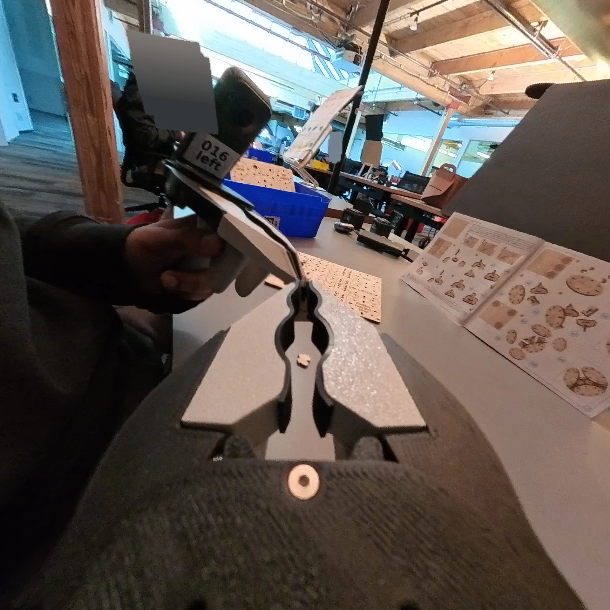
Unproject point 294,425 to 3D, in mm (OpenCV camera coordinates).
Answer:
(-9, 97, 206)

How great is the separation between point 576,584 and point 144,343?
0.360m

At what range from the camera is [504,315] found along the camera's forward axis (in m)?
0.396

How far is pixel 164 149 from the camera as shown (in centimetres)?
180.0

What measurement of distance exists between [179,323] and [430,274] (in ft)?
1.537

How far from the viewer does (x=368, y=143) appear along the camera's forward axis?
108.60 inches

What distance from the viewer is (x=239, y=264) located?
0.173 m

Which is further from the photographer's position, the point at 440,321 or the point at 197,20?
the point at 197,20

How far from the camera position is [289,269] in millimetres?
157

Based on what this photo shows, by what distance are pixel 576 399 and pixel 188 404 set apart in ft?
1.489

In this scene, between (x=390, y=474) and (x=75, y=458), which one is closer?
(x=390, y=474)

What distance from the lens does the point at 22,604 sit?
0.352 ft

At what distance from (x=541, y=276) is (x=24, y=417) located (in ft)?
1.831

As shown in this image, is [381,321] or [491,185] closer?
[381,321]

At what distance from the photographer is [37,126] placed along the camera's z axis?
4426 mm

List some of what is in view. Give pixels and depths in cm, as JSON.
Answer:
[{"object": "flat wooden sheet", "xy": [346, 290], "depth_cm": 44.2}, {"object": "open booklet", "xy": [515, 297], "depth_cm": 39.3}]

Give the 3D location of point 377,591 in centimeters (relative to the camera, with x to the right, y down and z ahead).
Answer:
(1.1, 4.2, 3.8)

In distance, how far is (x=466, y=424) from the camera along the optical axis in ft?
0.211
